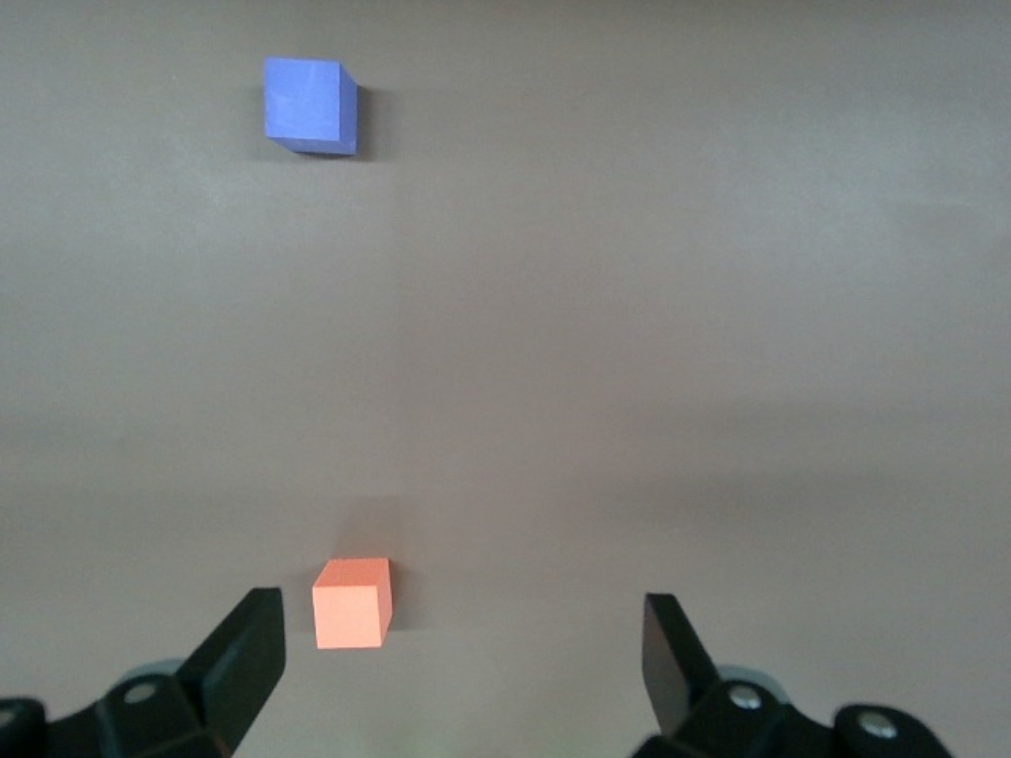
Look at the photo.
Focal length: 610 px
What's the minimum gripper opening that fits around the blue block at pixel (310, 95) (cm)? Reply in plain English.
The estimated width of the blue block at pixel (310, 95) is 7.2 cm.
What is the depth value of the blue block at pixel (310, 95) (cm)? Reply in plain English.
The distance between the lens and the blue block at pixel (310, 95) is 48.3 cm.
